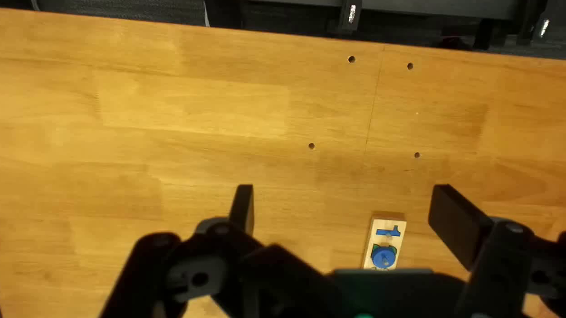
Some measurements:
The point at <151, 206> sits 535 mm from the camera.
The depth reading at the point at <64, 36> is 451 mm.
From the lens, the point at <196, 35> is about 448 mm away.
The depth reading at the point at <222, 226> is 115 mm.
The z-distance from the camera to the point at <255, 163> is 508 mm.
